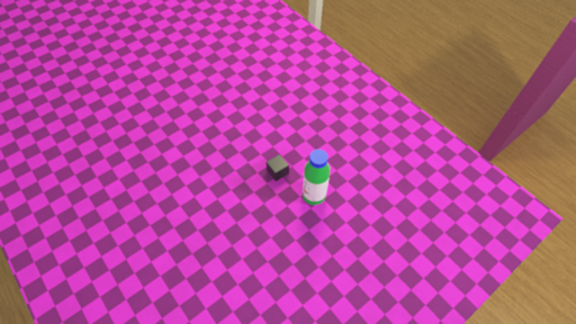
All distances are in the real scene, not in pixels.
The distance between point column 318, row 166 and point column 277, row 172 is 0.123 m.
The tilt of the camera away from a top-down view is 33°.
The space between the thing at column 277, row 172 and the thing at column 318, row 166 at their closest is 0.044 m.
